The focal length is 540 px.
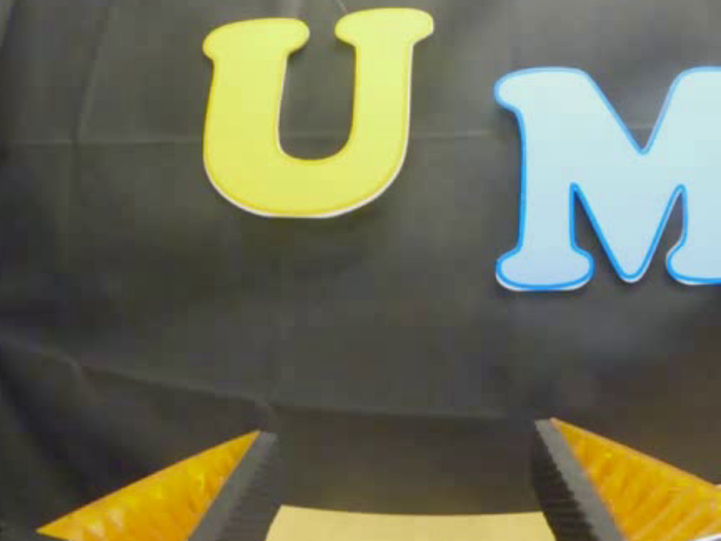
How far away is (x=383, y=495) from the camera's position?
27.32 inches

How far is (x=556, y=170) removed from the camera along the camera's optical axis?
63.5cm

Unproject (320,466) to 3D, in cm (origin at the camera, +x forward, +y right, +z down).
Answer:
(70.9, -6.0, 31.8)

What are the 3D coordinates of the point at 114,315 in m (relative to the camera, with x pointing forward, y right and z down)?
(0.774, -0.386, 0.092)

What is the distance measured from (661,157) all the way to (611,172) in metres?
0.077

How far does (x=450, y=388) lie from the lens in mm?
671

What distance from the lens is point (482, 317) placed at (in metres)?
0.662

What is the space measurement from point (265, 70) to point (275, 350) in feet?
1.513

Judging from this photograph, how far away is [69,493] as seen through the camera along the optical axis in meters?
0.826

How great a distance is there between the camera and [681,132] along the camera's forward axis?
1.956 ft

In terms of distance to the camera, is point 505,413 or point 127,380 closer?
point 505,413

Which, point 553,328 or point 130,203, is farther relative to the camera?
point 130,203

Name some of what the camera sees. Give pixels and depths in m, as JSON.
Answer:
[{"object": "tan table", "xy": [368, 538], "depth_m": 0.629}]

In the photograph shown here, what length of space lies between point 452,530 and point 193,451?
0.394 metres

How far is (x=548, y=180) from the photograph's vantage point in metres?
0.638

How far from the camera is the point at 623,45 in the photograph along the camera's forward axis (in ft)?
2.042

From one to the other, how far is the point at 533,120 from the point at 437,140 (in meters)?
0.133
